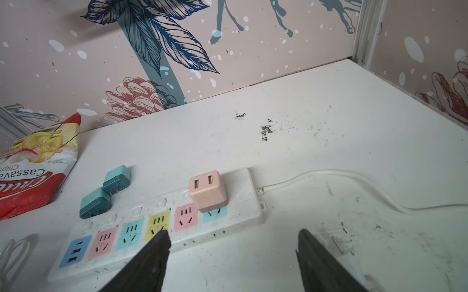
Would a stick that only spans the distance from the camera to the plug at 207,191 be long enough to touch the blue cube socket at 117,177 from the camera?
no

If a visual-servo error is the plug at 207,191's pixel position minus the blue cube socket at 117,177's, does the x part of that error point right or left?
right

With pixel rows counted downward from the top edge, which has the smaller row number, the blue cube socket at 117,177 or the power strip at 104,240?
the blue cube socket

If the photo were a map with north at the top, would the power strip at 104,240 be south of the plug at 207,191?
yes

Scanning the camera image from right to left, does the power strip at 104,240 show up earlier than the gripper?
no

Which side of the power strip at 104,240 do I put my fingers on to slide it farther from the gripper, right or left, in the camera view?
right

